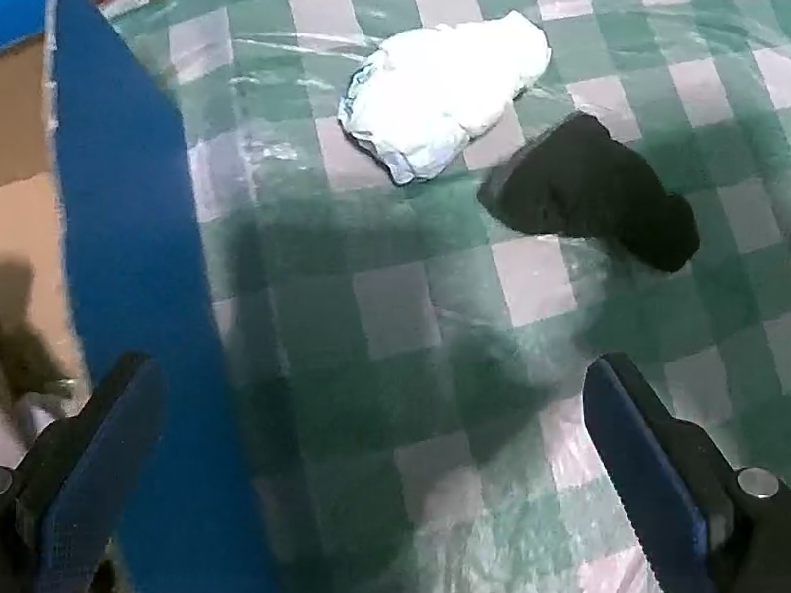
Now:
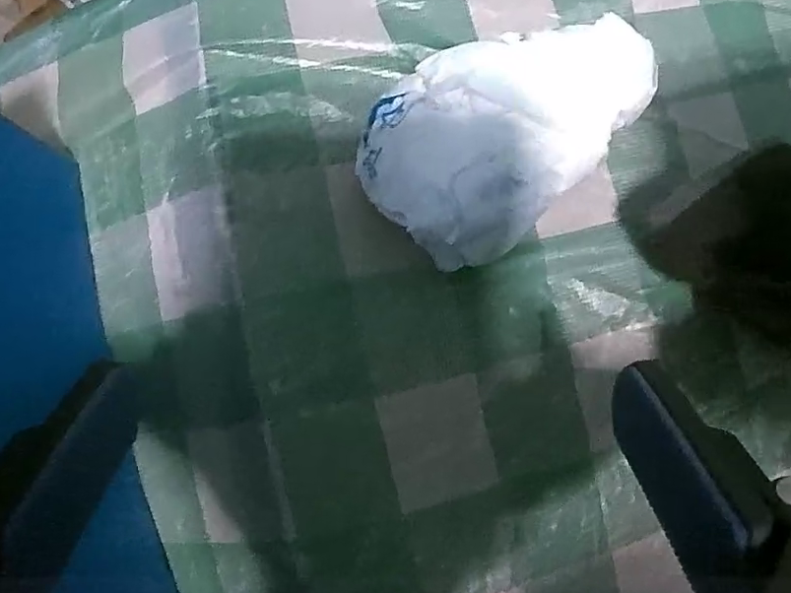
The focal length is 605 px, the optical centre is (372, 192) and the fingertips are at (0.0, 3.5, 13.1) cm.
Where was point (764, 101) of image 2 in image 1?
[646, 82]
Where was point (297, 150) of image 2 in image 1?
[297, 107]
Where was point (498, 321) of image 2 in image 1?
[439, 224]
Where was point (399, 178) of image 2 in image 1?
[368, 111]
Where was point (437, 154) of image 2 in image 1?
[394, 95]
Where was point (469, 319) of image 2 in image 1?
[417, 220]
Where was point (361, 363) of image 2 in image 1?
[340, 247]
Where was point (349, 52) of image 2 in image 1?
[335, 43]
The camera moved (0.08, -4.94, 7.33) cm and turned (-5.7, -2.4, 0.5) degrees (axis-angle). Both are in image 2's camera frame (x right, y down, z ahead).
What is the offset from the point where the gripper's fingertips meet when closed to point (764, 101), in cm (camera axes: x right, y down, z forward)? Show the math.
Match in image 1: (646, 82)
Lens distortion: significant, but it mostly cancels in the depth
Without the rotation = (646, 82) rotated by (5.7, 2.4, -0.5) degrees = (683, 13)
Parallax in y = 13 - 101 = -88 px
Pixels from centre = 13 - 192 = -179 px
Depth = (focal length · move down - pixels from centre · move ahead) / parallax = (605 · (-4.94) - (-179) · 7.33) / (-88) = (-2988.7 - (-1312.07)) / (-88) = -1676.63 / (-88) = 19.1 cm
Right of the camera ≈ 14.7 cm
Down from the camera ≈ -3.4 cm
From the fingertips = (right, down, depth) - fingertips = (14.7, -3.4, 19.1) - (0.0, 3.5, 13.1) = (14.7, -6.9, 6.0) cm
Between the fingers? no
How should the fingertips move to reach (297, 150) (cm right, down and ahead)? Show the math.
Match in image 1: (297, 107)
Lens distortion: small
Without the rotation = (297, 107) rotated by (5.7, 2.4, -0.5) degrees = (320, 46)
Parallax in y = 46 - 150 = -104 px
Pixels from centre = 46 - 192 = -146 px
Depth = (focal length · move down - pixels from centre · move ahead) / parallax = (605 · (-4.94) - (-146) · 7.33) / (-104) = (-2988.7 - (-1070.18)) / (-104) = -1918.52 / (-104) = 18.4 cm
Right of the camera = (x - centre x) · depth / focal length = (297 - 372) · 18.4 / 605 = -2.3 cm
Down from the camera = (y - centre y) · depth / focal length = (150 - 192) · 18.4 / 605 = -1.3 cm
From the fingertips = (right, down, depth) - fingertips = (-2.3, -1.3, 18.4) - (0.0, 3.5, 13.1) = (-2.3, -4.8, 5.3) cm
Between the fingers? no
